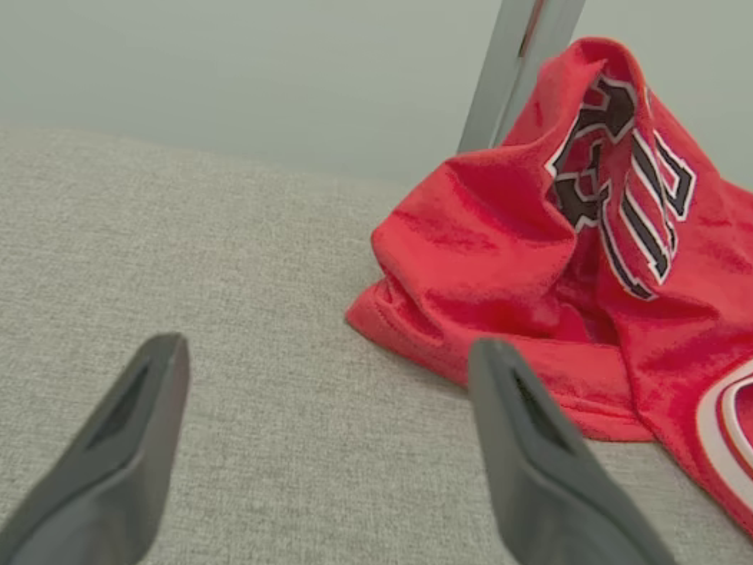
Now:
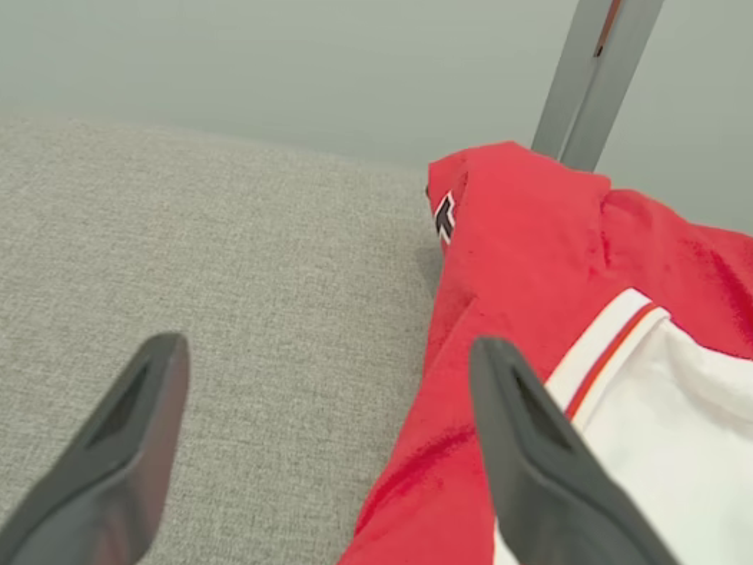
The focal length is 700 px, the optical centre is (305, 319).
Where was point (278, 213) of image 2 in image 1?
[185, 224]
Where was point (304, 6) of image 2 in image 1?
[226, 6]
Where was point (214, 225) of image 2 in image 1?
[115, 237]
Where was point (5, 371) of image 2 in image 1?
out of view
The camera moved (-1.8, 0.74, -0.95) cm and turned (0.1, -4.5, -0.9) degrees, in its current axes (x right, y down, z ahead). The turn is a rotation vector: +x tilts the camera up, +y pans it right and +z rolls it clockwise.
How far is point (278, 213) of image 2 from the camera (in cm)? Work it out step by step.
Same point in image 1: (185, 224)
Lens distortion: small
Corrected for the turn = (185, 224) rotated by (-0.1, 4.5, 0.9) degrees = (242, 225)
Parallax in x = 242 - 278 = -36 px
Pixels from centre = 242 - 305 = -63 px
Depth = (focal length · move right - pixels from centre · move ahead) / parallax = (700 · (-1.8) - (-63) · (-0.95)) / (-36) = (-1260 - 59.85) / (-36) = -1319.85 / (-36) = 36.7 cm
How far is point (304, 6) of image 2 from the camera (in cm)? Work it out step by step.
Same point in image 1: (226, 6)
Lens distortion: small
Corrected for the turn = (226, 6) rotated by (-0.1, 4.5, 0.9) degrees = (286, 8)
Parallax in x = 286 - 304 = -18 px
Pixels from centre = 286 - 305 = -19 px
Depth = (focal length · move right - pixels from centre · move ahead) / parallax = (700 · (-1.8) - (-19) · (-0.95)) / (-18) = (-1260 - 18.05) / (-18) = -1278.05 / (-18) = 71.0 cm
